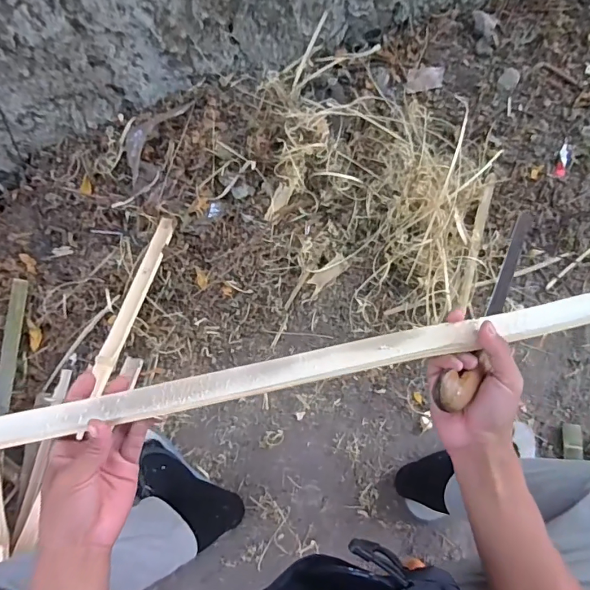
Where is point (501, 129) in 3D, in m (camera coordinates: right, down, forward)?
(0.430, -0.332, 0.922)

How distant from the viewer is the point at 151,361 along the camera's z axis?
89.4 cm

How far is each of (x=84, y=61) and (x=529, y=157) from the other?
0.852 m

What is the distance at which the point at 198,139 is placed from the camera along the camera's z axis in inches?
37.43

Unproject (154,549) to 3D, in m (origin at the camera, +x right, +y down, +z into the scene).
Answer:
(-0.199, 0.372, 0.632)

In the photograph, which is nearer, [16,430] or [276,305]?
[16,430]

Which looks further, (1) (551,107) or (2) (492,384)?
(1) (551,107)

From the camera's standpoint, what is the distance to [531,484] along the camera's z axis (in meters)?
0.516

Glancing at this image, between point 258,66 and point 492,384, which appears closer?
point 492,384

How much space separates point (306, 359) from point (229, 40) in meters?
0.741

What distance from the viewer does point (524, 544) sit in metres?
0.340

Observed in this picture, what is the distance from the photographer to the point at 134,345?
91.0 cm

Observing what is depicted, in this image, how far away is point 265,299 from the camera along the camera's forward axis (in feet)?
2.901

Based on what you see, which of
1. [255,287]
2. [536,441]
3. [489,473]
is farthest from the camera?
[255,287]

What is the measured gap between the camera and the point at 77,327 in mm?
914

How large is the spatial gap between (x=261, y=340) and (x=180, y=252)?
0.236m

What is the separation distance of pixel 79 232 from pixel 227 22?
1.611ft

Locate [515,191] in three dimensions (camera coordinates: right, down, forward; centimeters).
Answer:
(45.1, -20.3, 88.7)

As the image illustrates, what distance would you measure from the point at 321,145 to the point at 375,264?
23.6 centimetres

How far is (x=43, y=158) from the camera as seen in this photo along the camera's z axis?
100.7cm

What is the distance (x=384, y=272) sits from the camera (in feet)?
2.804

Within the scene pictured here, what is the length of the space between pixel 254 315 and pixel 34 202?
510mm

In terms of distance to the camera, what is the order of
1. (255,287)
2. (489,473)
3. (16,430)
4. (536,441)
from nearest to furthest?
(489,473), (16,430), (536,441), (255,287)
